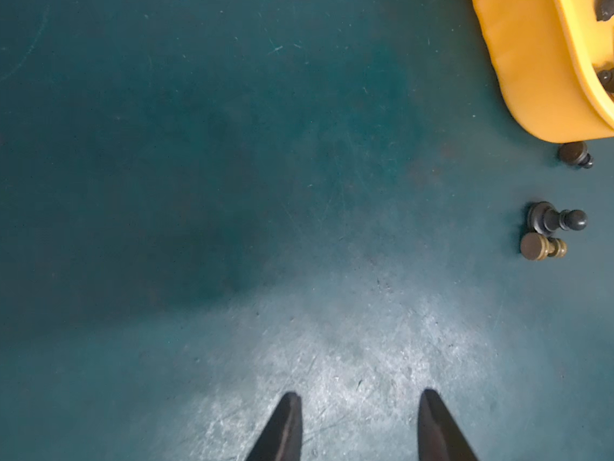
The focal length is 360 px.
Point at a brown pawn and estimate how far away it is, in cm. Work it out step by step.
Pixel: (540, 246)
Opposite edges: (520, 246), (566, 246)
Size in pixels = 566 - 520 = 46 px
Real size ≈ 2.8 cm
Depth = focal length * real size / size in pixels = 360 * 2.8 / 46 = 21.9 cm
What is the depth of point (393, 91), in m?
0.197
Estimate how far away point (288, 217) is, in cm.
17.7
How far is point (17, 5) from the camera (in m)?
0.147
